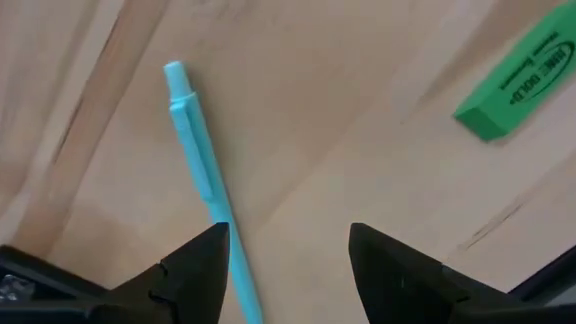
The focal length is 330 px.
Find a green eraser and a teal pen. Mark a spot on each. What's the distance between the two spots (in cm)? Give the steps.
Green eraser: pixel (518, 85), depth ≈ 11.9 cm
Teal pen: pixel (206, 175), depth ≈ 12.5 cm
Difference in the image plane ≈ 12.2 cm
Depth difference = 12.5 - 11.9 = 0.6 cm
Total distance = √(difference in the image plane² + depth difference²) = √(12.2² + 0.6²) = 12.2 cm
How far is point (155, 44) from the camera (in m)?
0.111
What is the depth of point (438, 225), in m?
0.158
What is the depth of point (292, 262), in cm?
16.2
